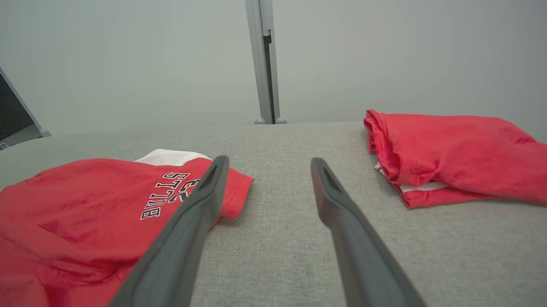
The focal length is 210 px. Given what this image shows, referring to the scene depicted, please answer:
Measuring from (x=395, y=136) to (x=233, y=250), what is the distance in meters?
0.22

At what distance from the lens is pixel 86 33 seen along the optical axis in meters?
0.62

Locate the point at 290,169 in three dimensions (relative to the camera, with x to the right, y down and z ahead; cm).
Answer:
(2.3, 2.3, 26.4)

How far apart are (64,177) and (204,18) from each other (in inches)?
20.30

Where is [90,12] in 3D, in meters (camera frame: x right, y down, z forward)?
(-0.532, -0.407, 0.586)

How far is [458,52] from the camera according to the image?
1.727 feet

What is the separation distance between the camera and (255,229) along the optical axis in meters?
0.19

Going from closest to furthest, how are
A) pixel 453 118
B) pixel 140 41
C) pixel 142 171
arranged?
pixel 142 171
pixel 453 118
pixel 140 41

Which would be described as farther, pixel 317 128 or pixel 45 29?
pixel 45 29

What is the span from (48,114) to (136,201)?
3.374 feet

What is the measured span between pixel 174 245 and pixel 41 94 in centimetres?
115.5

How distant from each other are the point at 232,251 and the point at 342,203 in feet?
0.44

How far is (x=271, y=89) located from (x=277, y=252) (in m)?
0.57

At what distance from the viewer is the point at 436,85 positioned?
57.7 centimetres

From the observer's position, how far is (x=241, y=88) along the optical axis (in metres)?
0.66

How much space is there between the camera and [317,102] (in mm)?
654

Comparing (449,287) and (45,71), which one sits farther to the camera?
(45,71)

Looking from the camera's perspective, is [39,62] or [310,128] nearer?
[310,128]

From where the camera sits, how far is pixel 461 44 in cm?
51.5

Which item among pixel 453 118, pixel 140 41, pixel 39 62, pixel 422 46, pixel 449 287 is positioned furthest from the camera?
pixel 39 62

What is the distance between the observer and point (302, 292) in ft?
0.49

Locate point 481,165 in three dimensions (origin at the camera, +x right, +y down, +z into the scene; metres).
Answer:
(0.216, 0.015, 0.208)

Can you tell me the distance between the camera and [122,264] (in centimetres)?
15.8
